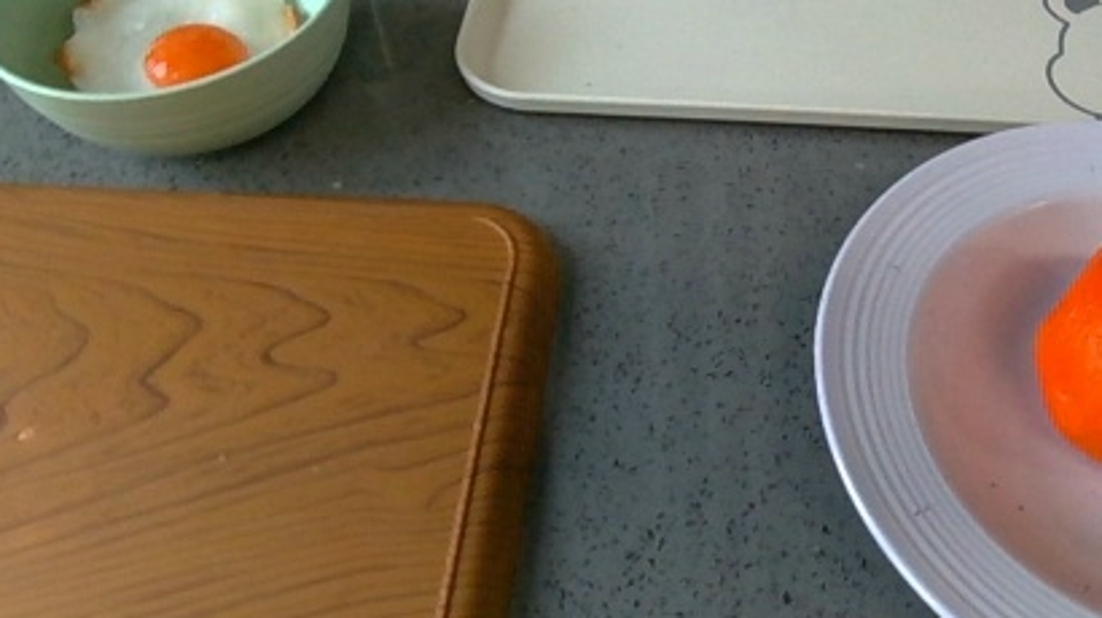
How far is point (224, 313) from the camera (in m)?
0.35
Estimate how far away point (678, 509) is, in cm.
32.4
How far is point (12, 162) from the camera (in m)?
0.41
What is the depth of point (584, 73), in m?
0.45
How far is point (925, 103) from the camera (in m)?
0.46
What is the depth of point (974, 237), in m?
0.36
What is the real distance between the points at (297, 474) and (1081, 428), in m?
0.24
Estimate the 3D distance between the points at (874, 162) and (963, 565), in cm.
18.8
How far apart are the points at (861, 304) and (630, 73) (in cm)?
18.3
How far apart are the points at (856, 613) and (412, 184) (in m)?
0.23
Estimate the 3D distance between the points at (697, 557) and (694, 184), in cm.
15.2
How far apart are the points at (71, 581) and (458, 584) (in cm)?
10.5
